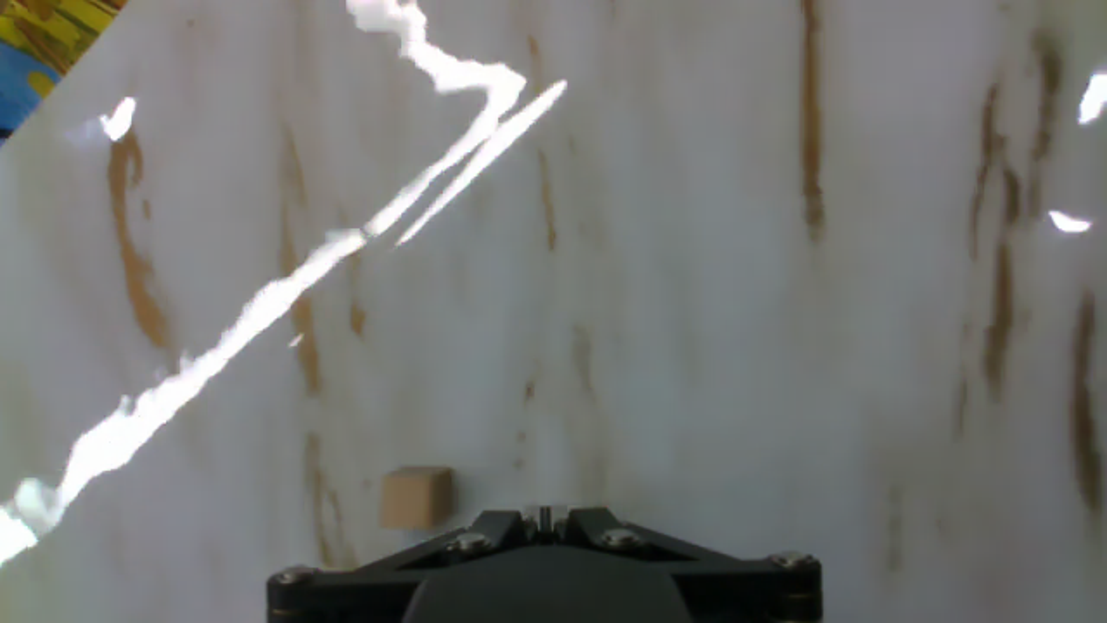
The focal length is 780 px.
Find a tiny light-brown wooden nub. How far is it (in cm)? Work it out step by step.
Location: (417, 492)
Endpoints: (383, 498), (454, 498)
Size in the image = 454 - 383 = 71 px
True size: about 2.6 cm
Depth = focal length * true size / size in the image = 780 * 2.6 / 71 = 28.6 cm
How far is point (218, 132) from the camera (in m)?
0.33
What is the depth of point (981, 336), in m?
0.26
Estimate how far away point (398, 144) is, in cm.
30.6
